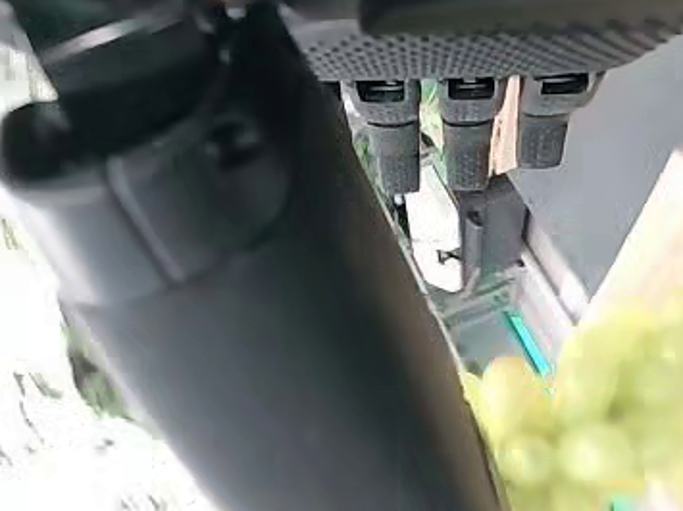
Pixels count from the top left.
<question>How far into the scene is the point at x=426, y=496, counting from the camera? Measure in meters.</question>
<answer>0.090 metres</answer>
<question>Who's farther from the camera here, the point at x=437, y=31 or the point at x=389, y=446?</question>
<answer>The point at x=389, y=446</answer>
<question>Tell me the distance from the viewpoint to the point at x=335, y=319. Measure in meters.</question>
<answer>0.074 metres</answer>
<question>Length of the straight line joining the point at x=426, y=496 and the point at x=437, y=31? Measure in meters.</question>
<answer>0.068 metres</answer>
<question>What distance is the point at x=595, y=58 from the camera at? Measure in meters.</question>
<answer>0.080 metres</answer>
